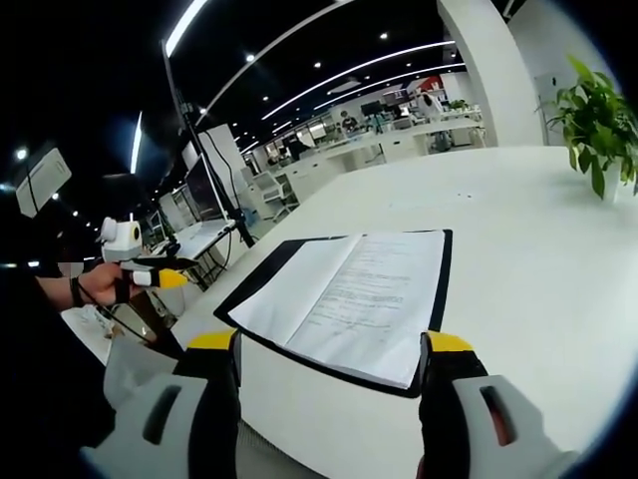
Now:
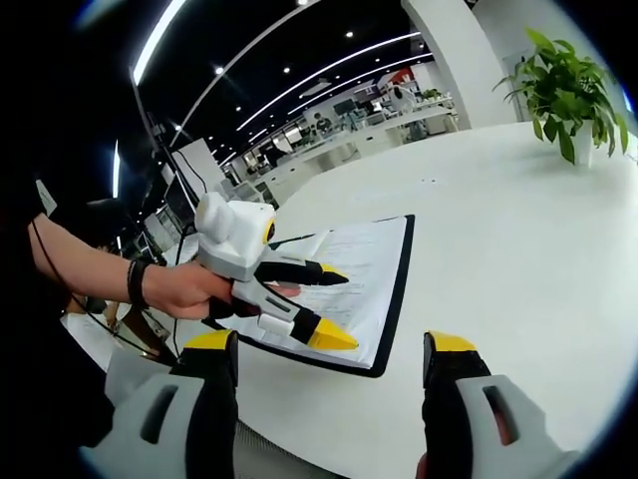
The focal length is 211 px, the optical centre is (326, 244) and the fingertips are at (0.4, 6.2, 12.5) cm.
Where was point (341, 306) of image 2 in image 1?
[378, 321]
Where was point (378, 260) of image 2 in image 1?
[416, 275]
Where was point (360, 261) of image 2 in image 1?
[397, 273]
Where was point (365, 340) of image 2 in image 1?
[405, 360]
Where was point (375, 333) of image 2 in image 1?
[414, 353]
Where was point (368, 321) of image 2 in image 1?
[408, 340]
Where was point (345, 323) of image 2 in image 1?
[383, 339]
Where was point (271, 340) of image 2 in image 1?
[297, 348]
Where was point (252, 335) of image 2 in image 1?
[274, 340]
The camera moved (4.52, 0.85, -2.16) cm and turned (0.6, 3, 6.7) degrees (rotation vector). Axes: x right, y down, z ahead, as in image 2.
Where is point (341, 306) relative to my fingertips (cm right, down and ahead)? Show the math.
Same point in image 1: (378, 321)
Lens distortion: too large to triangulate
Estimated depth ≈ 28.5 cm
Right of the camera ≈ 2.1 cm
Down from the camera ≈ 8.8 cm
From the fingertips = (right, down, depth) − fingertips = (2.1, 8.8, 28.5) − (0.4, 6.2, 12.5) = (1.7, 2.6, 16.0) cm
Between the fingers? no
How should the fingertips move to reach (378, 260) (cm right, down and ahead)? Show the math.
Same point in image 1: (416, 275)
Lens distortion: too large to triangulate
Estimated depth ≈ 33.4 cm
Right of the camera ≈ 8.4 cm
Down from the camera ≈ 2.7 cm
From the fingertips = (right, down, depth) − fingertips = (8.4, 2.7, 33.4) − (0.4, 6.2, 12.5) = (8.0, -3.5, 20.9) cm
Between the fingers? no
